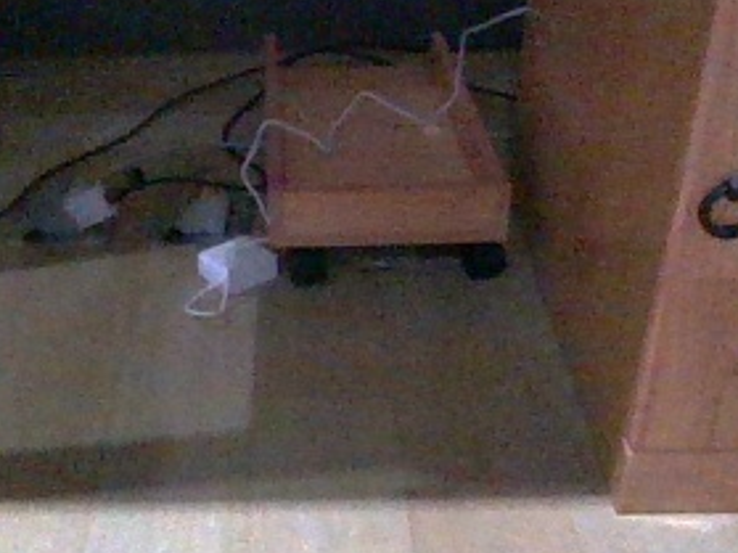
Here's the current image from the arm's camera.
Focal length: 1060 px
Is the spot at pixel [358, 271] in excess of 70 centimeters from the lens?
Yes.

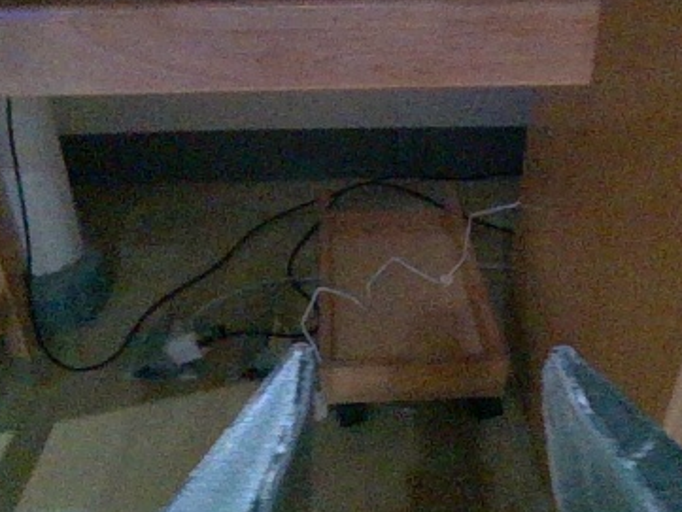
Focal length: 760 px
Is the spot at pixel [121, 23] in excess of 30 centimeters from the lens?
Yes.

